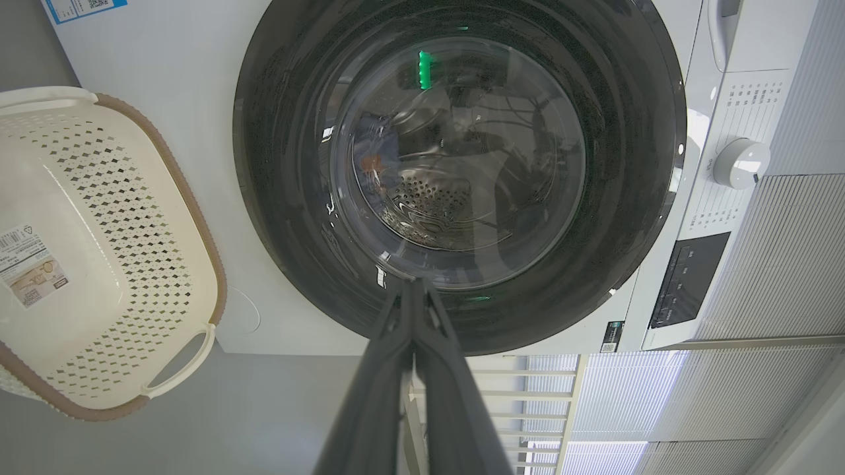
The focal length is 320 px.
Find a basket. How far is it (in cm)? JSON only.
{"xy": [113, 289], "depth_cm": 40.8}
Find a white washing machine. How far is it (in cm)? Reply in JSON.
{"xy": [394, 101], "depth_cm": 34.8}
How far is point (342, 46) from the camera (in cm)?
29.2
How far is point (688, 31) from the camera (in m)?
0.269
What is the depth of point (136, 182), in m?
0.369
